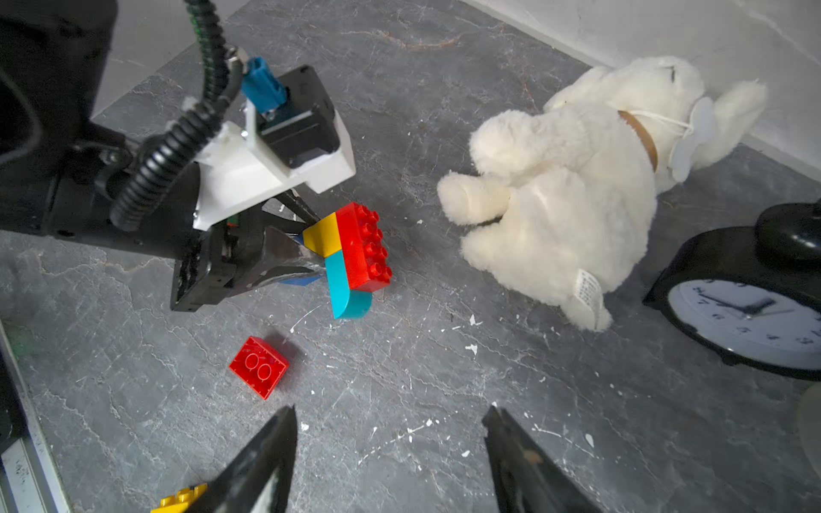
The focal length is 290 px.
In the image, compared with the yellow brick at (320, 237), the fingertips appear lower.
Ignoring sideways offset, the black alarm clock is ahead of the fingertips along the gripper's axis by 0.105 m.
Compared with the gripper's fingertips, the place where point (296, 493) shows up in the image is lower.
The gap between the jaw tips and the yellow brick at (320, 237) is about 0.159 m.
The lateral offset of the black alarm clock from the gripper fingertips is 0.232 m to the right.
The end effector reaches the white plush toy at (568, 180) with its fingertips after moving 0.108 m to the right, 0.047 m up and 0.120 m forward.
